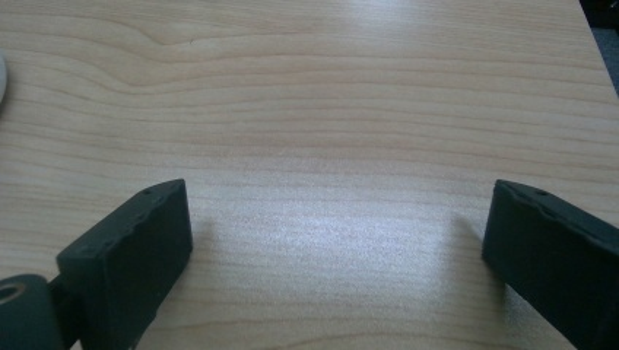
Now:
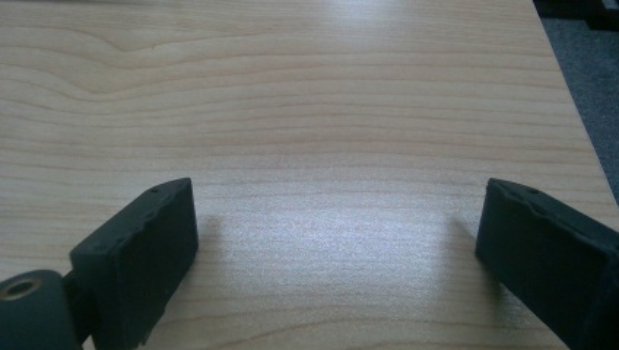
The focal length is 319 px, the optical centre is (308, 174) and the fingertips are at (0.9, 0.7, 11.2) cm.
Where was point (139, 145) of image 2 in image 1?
[176, 140]
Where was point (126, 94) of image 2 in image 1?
[163, 88]
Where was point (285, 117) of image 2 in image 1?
[324, 120]
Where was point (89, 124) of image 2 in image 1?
[127, 117]
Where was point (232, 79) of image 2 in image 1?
[271, 78]
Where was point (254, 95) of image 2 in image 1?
[293, 96]
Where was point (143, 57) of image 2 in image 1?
[181, 51]
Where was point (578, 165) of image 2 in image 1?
out of view
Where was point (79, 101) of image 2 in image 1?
[117, 93]
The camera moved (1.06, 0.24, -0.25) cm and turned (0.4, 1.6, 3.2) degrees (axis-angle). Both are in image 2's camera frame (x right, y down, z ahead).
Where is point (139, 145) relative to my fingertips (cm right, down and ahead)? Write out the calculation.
Same point in image 1: (176, 140)
Lens distortion: small
With the camera's turn undone = (176, 140) rotated by (-0.4, -1.6, -3.2) degrees = (164, 150)
Shift in x = 164 - 139 = 25 px
Pixels from centre = 164 - 308 = -144 px
Depth = (focal length * move right - pixels from centre * move ahead) / shift = (319 * 1.06 - (-144) * (-0.25)) / 25 = (338.14 - 36) / 25 = 302.14 / 25 = 12.1 cm
Right of the camera = (x - centre x) * depth / focal length = (139 - 308) * 12.1 / 319 = -6.4 cm
Down from the camera = (y - centre y) * depth / focal length = (145 - 174) * 12.1 / 319 = -1.1 cm
Offset = (right, down, depth) - fingertips = (-6.4, -1.1, 12.1) - (0.9, 0.7, 11.2) = (-7.3, -1.8, 0.9) cm
Between the fingers? no
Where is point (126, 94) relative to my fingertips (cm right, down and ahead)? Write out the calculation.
Same point in image 1: (163, 88)
Lens distortion: small
With the camera's turn undone = (163, 88) rotated by (-0.4, -1.6, -3.2) degrees = (148, 98)
Shift in x = 148 - 126 = 22 px
Pixels from centre = 148 - 308 = -160 px
Depth = (focal length * move right - pixels from centre * move ahead) / shift = (319 * 1.06 - (-160) * (-0.25)) / 22 = (338.14 - 40) / 22 = 298.14 / 22 = 13.6 cm
Right of the camera ≈ -7.9 cm
Down from the camera ≈ -3.5 cm
Offset = (right, down, depth) - fingertips = (-7.9, -3.5, 13.6) - (0.9, 0.7, 11.2) = (-8.8, -4.2, 2.4) cm
Between the fingers? no
